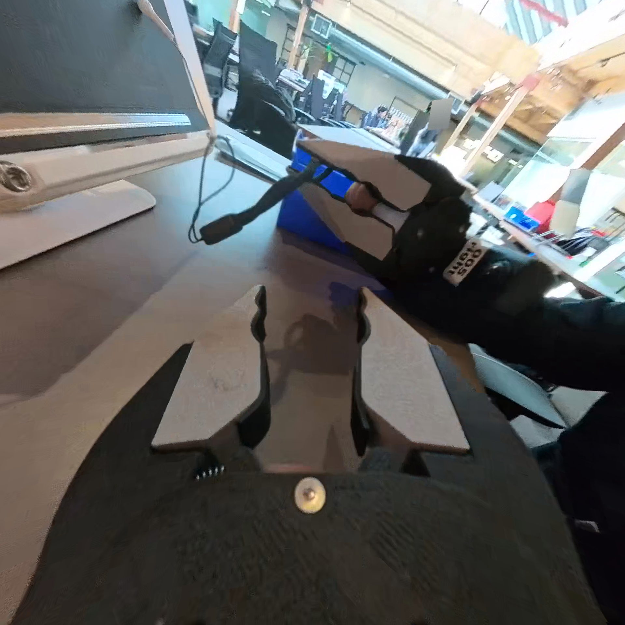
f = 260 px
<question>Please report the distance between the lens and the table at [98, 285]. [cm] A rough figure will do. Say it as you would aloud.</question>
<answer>Nineteen centimetres.</answer>
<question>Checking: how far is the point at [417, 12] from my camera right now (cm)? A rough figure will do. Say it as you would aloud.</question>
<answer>Four hundred seventy-five centimetres.</answer>
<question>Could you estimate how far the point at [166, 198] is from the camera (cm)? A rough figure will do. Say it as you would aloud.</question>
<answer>Thirty-two centimetres.</answer>
